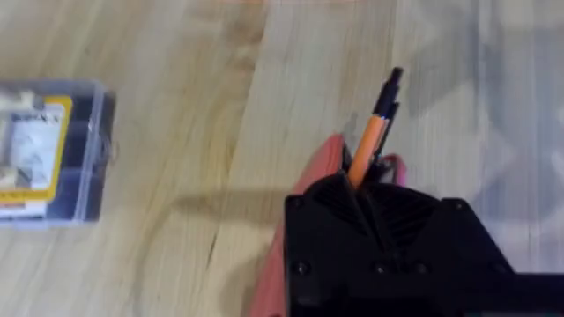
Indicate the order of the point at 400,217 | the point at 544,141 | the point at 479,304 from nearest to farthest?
1. the point at 479,304
2. the point at 400,217
3. the point at 544,141

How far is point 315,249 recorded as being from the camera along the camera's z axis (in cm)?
13.6

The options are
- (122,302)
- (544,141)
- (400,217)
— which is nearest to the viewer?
(400,217)

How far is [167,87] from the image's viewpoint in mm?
327

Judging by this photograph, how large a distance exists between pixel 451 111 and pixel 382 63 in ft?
0.274

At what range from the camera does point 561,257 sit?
11.02 inches

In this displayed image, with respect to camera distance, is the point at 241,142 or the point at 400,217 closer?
the point at 400,217

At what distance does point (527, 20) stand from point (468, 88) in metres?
0.114

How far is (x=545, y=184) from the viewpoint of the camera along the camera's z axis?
0.298 metres

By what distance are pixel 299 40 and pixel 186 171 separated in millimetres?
181

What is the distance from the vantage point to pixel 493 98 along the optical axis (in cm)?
32.3

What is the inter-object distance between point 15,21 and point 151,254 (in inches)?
11.94

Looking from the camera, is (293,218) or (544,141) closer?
(293,218)

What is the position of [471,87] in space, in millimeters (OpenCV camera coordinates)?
(195, -76, 327)

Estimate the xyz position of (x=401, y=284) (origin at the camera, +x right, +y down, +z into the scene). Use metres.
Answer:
(0.042, 0.042, 0.110)

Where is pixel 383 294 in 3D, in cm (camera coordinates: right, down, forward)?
(3.5, 4.4, 10.7)

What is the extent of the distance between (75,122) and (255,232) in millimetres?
183

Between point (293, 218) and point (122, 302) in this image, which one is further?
point (122, 302)

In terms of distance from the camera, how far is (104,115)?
29.7 cm

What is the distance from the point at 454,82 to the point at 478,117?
0.142 ft

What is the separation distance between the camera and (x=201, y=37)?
1.131 ft

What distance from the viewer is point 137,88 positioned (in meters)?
0.327

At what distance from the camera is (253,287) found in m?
0.272
